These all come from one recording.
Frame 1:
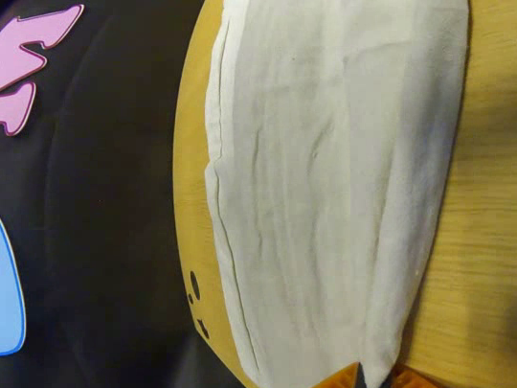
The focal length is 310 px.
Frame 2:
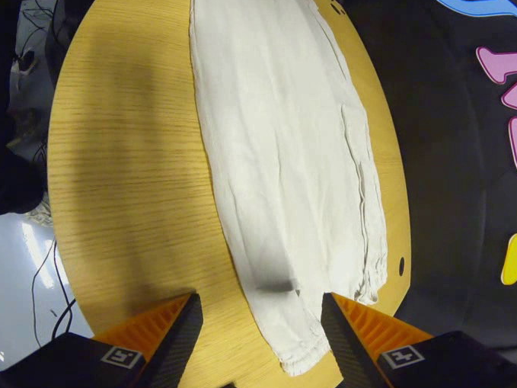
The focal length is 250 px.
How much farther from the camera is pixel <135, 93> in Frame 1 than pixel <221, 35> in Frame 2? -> 17.3 in
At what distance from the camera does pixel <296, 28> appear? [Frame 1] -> ~7.2 in
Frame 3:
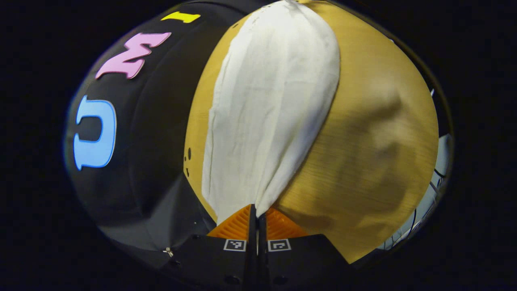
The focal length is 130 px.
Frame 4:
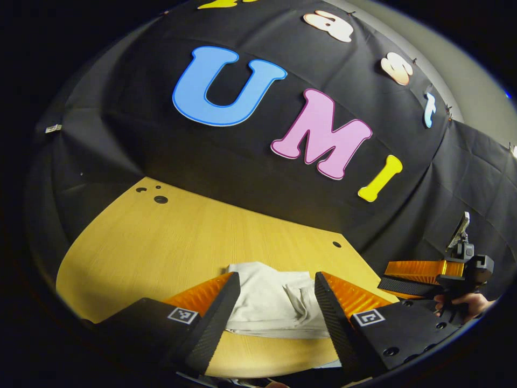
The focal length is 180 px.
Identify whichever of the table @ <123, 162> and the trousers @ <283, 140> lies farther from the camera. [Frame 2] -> the trousers
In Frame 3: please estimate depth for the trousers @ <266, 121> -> ~6.6 in
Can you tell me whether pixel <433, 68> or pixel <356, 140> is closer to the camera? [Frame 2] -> pixel <356, 140>
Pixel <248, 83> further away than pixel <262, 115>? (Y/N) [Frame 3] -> Y
